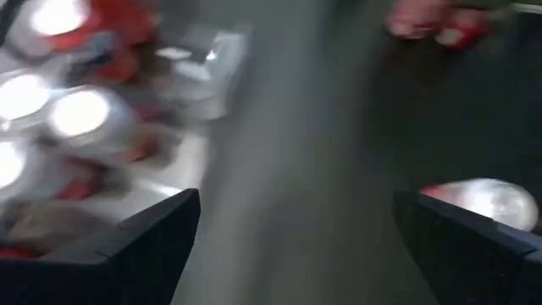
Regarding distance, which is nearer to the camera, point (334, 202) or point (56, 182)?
point (56, 182)

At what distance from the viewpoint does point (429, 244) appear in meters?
0.084

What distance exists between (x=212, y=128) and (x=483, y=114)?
1.395 ft

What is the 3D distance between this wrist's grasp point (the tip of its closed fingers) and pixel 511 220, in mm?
296

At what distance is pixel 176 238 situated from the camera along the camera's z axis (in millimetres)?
91

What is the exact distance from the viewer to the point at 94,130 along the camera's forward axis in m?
0.289

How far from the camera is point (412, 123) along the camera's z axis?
426 millimetres

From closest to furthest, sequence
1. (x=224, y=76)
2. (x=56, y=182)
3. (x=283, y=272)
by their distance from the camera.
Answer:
(x=56, y=182) < (x=283, y=272) < (x=224, y=76)

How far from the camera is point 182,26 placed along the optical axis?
445 mm

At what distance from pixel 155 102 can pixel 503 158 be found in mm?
544

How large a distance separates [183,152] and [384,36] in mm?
373

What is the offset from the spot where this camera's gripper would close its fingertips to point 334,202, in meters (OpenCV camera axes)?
(0.080, 0.049, 0.291)

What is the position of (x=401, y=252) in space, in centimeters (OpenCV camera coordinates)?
(18.4, 13.9, 39.0)

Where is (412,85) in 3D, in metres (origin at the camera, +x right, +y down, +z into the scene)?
(0.222, -0.113, 0.437)

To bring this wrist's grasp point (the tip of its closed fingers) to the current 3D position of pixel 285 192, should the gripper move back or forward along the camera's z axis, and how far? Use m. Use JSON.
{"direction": "forward", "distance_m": 0.291}

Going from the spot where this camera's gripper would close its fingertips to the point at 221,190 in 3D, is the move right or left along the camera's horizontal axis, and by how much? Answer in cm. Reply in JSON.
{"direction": "left", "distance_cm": 8.5}

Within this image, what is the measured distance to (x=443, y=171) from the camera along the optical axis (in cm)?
41.3

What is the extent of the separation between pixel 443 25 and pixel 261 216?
1.324 ft

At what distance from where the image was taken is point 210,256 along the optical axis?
38.2 cm

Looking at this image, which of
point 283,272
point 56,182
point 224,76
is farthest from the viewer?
point 224,76

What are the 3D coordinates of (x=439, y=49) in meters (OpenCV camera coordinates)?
(0.274, -0.175, 0.449)

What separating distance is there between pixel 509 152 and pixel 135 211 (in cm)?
57.1

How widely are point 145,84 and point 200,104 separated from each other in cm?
9.3

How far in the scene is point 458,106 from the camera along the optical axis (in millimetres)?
432

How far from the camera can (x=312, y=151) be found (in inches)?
16.26
